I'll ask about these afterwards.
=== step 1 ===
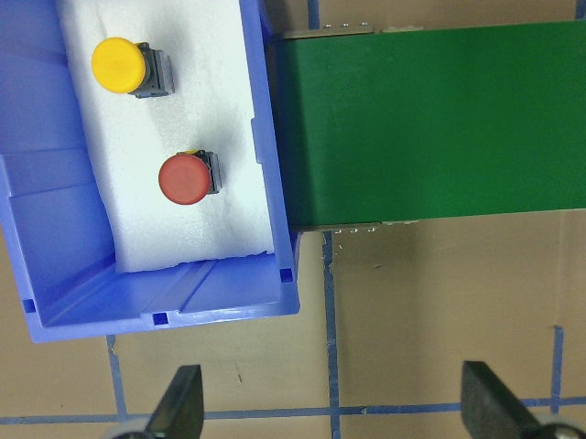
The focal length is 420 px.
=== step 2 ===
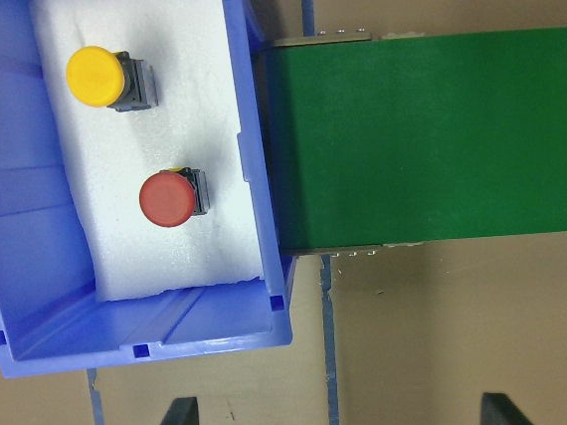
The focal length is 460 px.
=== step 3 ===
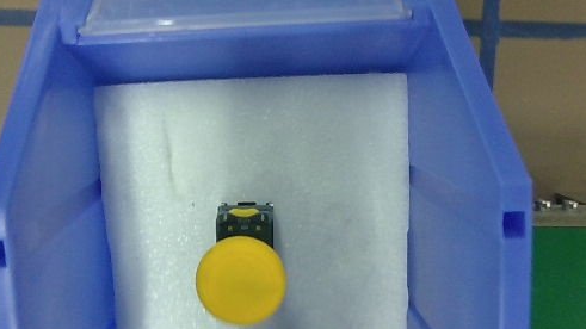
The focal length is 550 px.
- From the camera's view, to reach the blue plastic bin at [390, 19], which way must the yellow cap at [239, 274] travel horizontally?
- right
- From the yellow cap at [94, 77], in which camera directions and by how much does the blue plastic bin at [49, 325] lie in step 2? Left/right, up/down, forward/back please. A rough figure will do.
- 0.06m to the left, 0.17m down, 0.05m forward
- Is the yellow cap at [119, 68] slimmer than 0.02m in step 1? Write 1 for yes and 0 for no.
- 0
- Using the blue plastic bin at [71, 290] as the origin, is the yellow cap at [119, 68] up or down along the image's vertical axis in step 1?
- up
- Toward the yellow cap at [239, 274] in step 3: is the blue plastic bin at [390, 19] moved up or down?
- down
